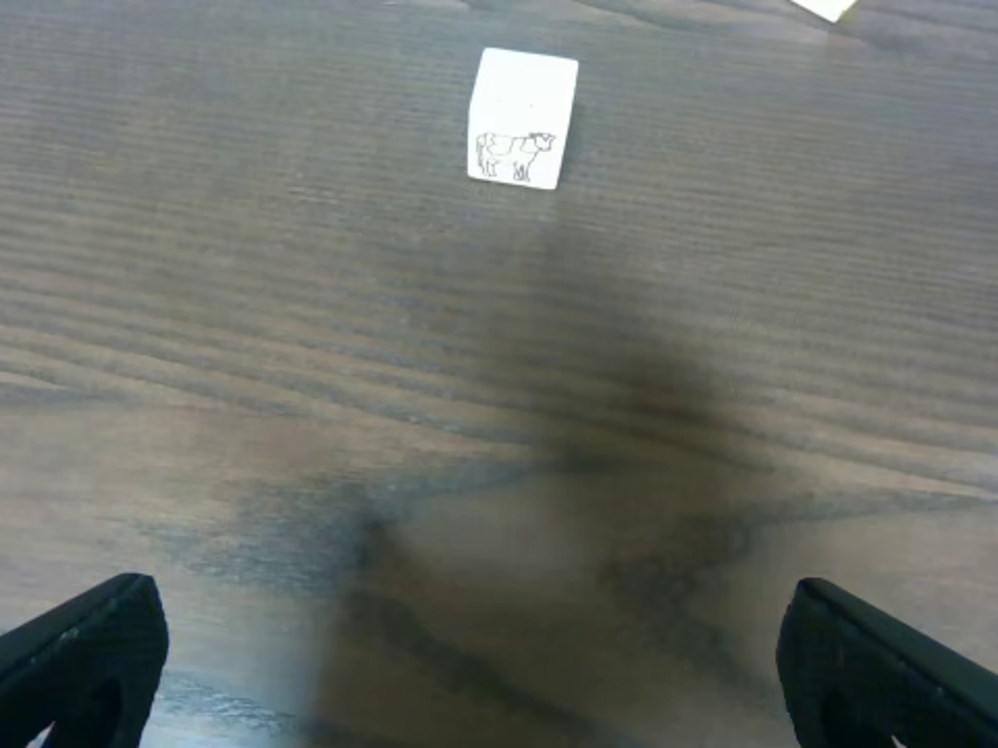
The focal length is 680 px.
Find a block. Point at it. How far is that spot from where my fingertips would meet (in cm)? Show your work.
Where the fingertips would meet: at (458, 613), depth ≈ 9.5 cm
Block: at (518, 121), depth ≈ 20.6 cm
Forward = object depth - fingertip depth = 20.6 - 9.5 = 11.1 cm
Right of the fingertips ≈ 1.7 cm
Down from the fingertips ≈ -11.1 cm
Distance = sqrt(forward^2 + right^2 + down^2) = sqrt(11.1^2 + 1.7^2 + (-11.1)^2) = 15.8 cm
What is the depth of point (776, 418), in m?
0.19
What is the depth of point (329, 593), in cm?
17.2
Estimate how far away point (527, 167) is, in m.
0.22
